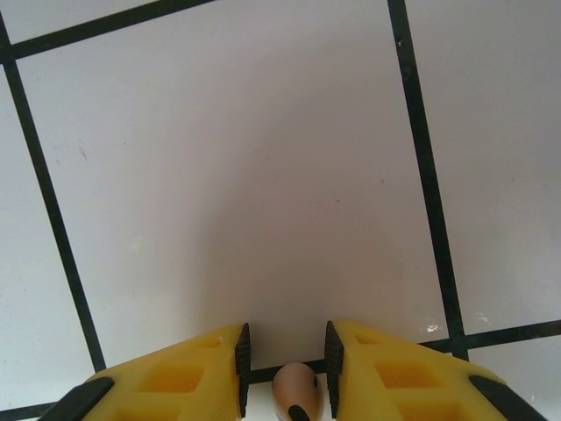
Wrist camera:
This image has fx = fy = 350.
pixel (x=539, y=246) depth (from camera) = 0.084 m
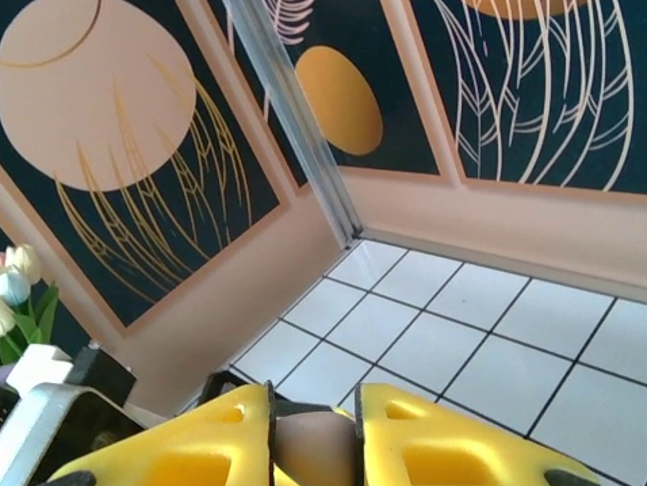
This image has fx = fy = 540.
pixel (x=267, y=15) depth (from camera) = 0.763 m
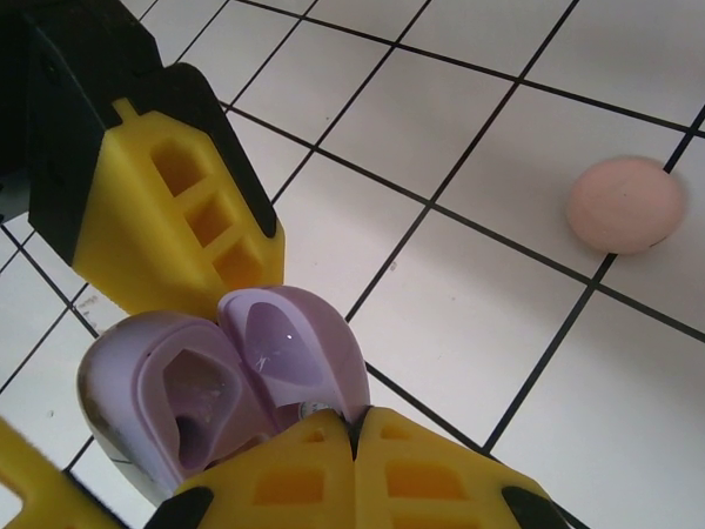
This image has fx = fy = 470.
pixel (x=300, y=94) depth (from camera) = 0.356 m
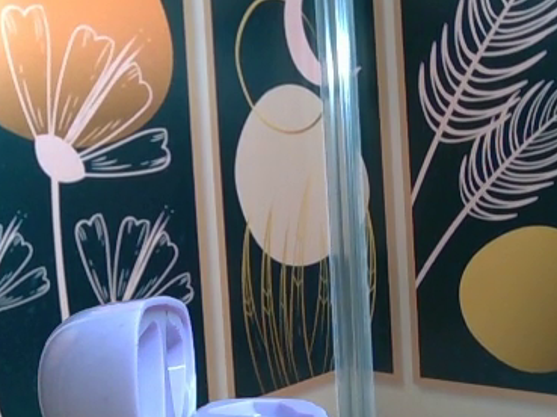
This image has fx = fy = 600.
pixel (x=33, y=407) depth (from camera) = 0.531 m
